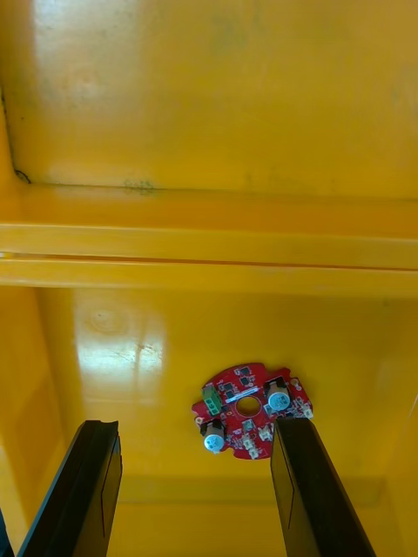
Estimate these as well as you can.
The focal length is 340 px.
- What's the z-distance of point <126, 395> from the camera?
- 28.1 centimetres.
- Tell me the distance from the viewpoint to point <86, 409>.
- 28.8 centimetres.
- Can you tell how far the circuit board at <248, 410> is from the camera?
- 27.8 centimetres.
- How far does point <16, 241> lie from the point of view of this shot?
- 15.6 centimetres.
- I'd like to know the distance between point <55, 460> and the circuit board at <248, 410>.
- 17.1 centimetres.
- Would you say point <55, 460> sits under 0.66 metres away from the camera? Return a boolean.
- True
